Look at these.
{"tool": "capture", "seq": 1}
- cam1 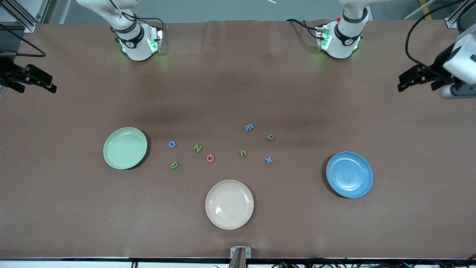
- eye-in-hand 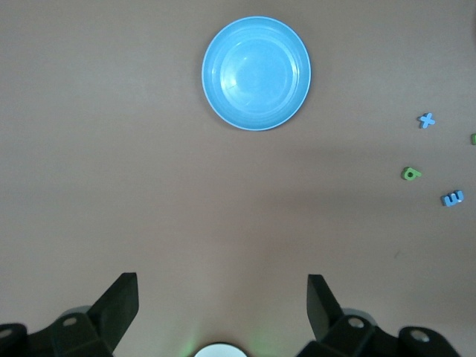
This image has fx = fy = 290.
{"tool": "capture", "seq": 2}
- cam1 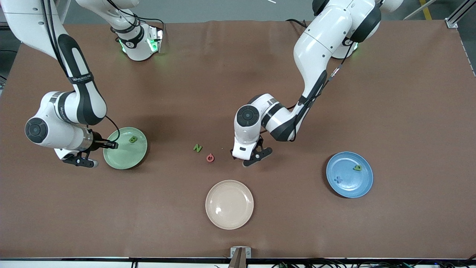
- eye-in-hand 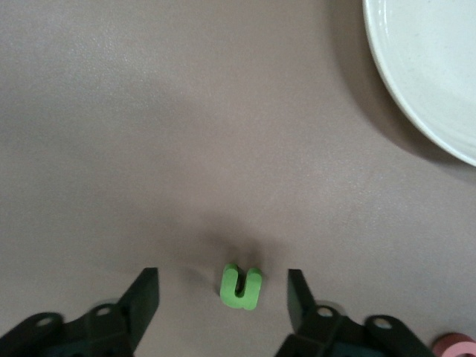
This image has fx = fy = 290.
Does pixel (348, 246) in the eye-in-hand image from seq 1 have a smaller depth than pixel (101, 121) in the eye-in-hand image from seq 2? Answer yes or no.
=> no
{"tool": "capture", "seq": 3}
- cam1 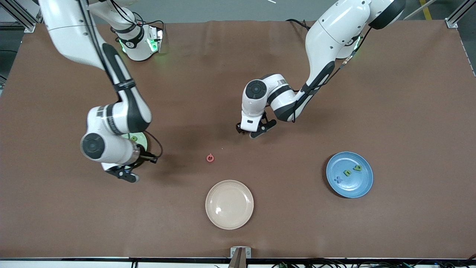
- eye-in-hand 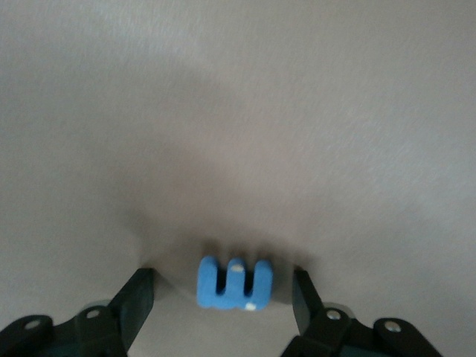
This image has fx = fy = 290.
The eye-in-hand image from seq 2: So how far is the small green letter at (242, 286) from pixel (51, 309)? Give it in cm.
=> 11.8
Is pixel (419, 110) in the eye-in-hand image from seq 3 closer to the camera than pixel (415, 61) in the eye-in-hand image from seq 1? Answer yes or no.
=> yes
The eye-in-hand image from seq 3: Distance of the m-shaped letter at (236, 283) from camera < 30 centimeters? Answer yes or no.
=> yes
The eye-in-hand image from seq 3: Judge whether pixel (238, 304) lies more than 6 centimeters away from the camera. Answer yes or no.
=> yes
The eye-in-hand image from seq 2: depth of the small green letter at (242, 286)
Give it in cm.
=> 17.4
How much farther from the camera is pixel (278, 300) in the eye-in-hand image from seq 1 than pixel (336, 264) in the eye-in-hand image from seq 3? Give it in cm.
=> 51.9
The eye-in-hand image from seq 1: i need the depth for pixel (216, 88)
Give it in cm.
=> 54.9
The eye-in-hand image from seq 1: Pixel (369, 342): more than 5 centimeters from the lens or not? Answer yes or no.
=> yes
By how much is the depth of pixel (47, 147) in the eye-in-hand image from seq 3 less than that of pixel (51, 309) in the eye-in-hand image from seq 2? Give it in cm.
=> 4.1
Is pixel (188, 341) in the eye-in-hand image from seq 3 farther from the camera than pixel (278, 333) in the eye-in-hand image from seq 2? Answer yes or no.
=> no
